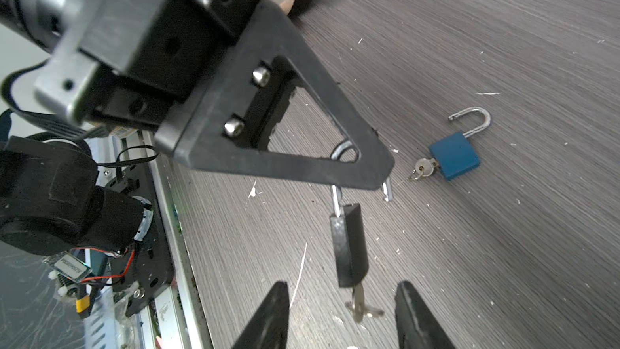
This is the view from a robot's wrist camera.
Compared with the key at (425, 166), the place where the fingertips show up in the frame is lower.
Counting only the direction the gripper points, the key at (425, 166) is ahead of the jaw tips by 16.9 centimeters.
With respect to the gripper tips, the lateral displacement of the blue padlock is 11.2 centimeters to the right.
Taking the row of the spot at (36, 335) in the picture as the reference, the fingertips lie above it.
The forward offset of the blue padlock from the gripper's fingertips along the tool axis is 15.9 centimeters.
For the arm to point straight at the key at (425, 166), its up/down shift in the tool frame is 5.5 centimeters down.
